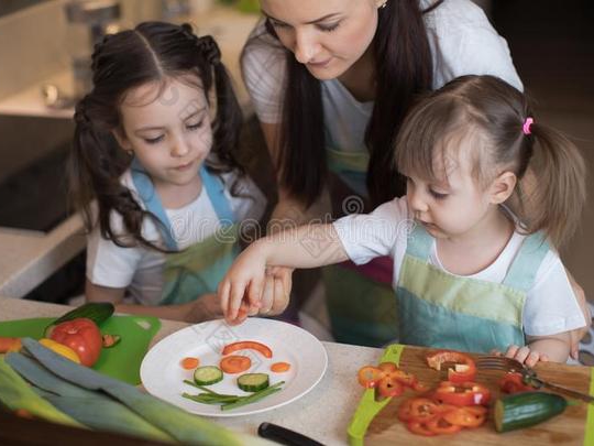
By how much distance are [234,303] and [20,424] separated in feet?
1.72

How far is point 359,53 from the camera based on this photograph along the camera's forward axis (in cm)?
137

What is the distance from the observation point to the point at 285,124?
1.61m

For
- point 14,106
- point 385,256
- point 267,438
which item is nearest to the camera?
point 267,438

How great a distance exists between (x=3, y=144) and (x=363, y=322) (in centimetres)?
88

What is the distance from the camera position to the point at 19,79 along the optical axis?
7.43ft

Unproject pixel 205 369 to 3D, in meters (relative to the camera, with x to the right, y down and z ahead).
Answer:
(-0.12, 0.19, 1.18)

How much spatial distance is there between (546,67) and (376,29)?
1.50 m

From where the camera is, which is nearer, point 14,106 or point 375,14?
point 375,14

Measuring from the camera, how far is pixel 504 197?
4.24ft

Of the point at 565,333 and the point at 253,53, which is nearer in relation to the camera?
the point at 565,333

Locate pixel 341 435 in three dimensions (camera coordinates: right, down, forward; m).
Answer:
(0.05, 0.24, 1.06)

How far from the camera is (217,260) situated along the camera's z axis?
1640 millimetres

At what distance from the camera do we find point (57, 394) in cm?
106

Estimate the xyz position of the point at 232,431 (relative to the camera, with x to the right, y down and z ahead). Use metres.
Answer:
(-0.07, 0.22, 0.97)

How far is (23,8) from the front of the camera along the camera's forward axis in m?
2.20

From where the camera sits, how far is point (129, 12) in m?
2.58

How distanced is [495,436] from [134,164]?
869mm

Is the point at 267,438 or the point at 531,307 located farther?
the point at 531,307

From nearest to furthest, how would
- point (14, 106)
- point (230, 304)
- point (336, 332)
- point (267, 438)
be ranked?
point (267, 438), point (230, 304), point (336, 332), point (14, 106)

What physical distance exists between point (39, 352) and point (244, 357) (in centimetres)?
26

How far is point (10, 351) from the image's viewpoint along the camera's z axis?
1.20m

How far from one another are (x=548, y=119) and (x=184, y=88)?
1.00 m
